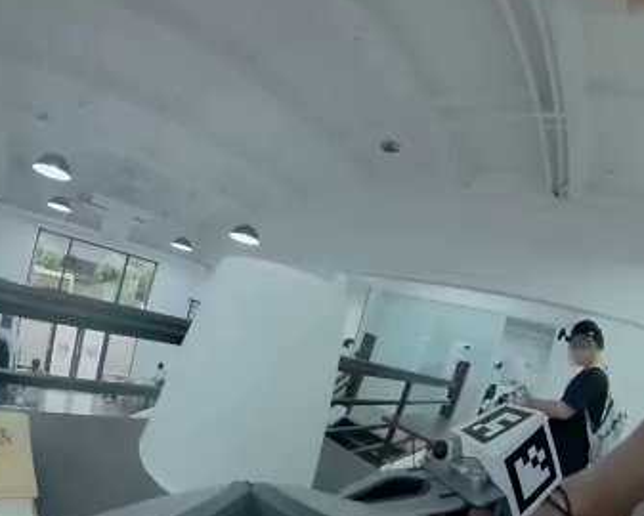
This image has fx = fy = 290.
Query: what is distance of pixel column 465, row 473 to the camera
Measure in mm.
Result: Pixel column 465, row 473 lies at roughly 187 millimeters from the camera.
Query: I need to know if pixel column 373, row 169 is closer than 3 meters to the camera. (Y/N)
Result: N
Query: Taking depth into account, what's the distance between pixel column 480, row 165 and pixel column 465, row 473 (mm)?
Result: Pixel column 480, row 165 and pixel column 465, row 473 sit about 4200 millimeters from each other.
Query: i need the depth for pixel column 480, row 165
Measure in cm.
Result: In camera coordinates, pixel column 480, row 165 has a depth of 369.0 centimeters.
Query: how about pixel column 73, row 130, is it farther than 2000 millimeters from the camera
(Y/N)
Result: Y
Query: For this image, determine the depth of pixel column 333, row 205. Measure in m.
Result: The camera is separated from pixel column 333, row 205 by 5.192 meters.
